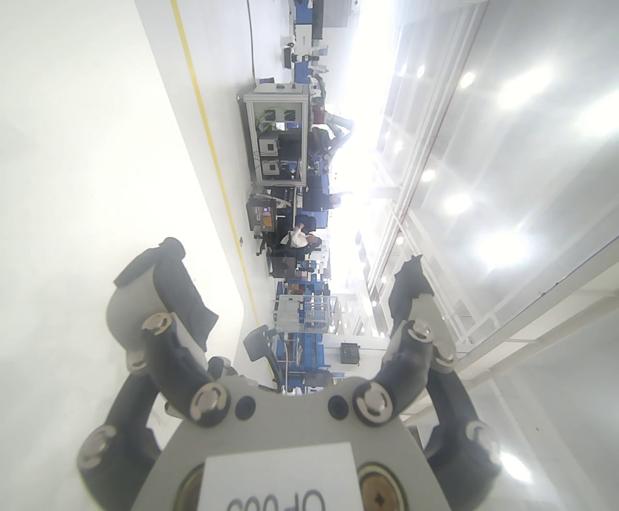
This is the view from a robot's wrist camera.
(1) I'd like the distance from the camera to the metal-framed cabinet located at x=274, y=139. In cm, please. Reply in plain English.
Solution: Maybe 313 cm.
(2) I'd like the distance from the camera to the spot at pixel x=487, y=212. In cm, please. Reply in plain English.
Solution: Maybe 453 cm.
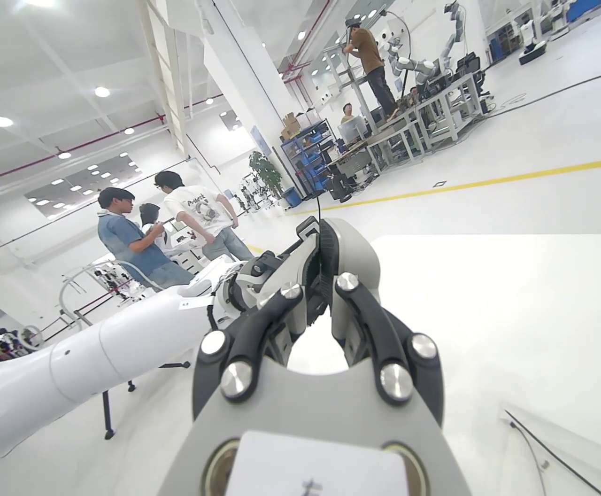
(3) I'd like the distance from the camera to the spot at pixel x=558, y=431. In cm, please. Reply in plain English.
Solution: Maybe 21 cm.
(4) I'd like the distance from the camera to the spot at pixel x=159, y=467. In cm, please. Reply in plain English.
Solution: Maybe 122 cm.
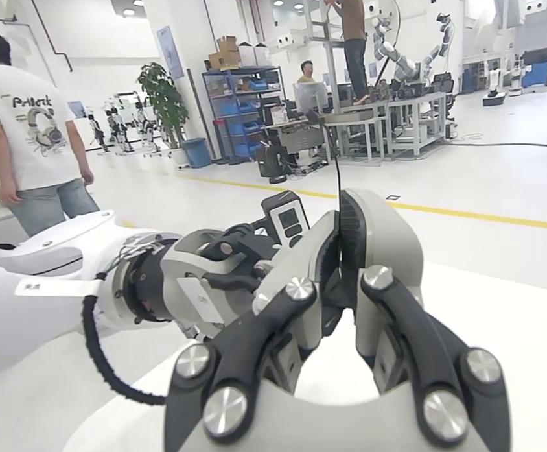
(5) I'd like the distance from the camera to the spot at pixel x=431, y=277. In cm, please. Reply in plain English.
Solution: Maybe 54 cm.
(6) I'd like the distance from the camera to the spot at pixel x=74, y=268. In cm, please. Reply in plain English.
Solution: Maybe 28 cm.
